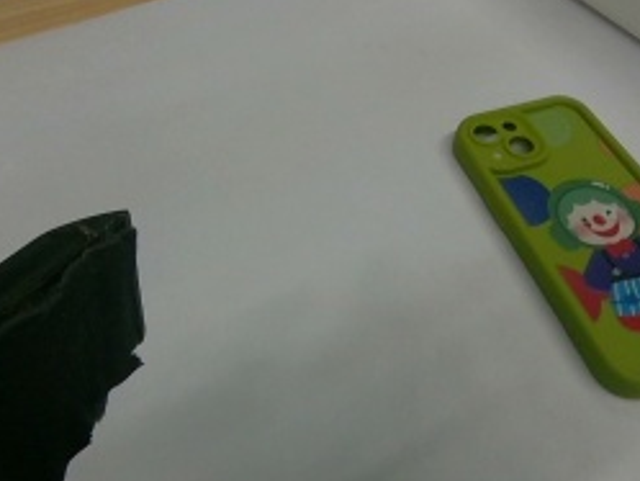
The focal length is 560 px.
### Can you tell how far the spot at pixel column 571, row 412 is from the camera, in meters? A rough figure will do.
That's 0.20 m.

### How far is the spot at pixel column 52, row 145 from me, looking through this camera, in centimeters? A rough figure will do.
That's 29 cm.

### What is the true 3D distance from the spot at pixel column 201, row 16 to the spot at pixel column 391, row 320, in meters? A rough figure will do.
Looks like 0.24 m.

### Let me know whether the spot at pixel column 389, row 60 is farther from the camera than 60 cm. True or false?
False.

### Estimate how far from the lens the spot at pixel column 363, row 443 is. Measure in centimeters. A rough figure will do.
It's 20 cm away.

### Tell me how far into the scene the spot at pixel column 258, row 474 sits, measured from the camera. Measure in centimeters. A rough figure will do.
20 cm or so.

